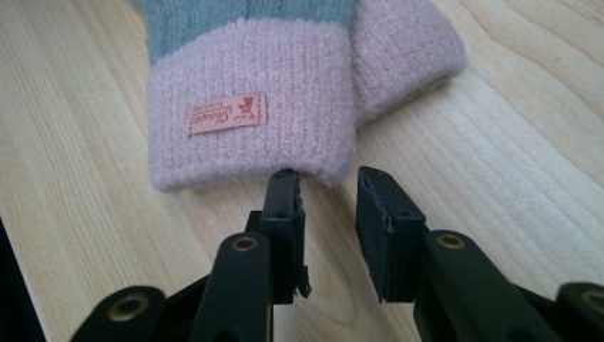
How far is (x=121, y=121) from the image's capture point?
14.7cm

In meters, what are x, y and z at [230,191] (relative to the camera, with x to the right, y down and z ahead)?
(-0.030, 0.009, 0.131)

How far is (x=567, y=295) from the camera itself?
5.6 centimetres

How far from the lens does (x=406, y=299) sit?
0.248 feet

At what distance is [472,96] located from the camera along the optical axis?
4.74 inches

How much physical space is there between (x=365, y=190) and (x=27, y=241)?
160 millimetres

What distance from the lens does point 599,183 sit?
0.108 metres

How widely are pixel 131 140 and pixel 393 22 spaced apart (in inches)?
4.88

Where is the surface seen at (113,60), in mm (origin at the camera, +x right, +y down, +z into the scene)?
(-94, -55, 154)

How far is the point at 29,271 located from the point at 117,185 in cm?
5.7

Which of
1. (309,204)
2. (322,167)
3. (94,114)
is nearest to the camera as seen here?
(322,167)

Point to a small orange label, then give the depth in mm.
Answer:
(228, 114), 111 mm

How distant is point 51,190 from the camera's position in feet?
0.482

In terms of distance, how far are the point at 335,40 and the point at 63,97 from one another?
0.140m

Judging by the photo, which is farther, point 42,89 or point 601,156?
point 42,89

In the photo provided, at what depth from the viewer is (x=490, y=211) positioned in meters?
0.113

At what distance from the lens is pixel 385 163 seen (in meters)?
0.122

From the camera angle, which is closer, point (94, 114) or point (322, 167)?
point (322, 167)
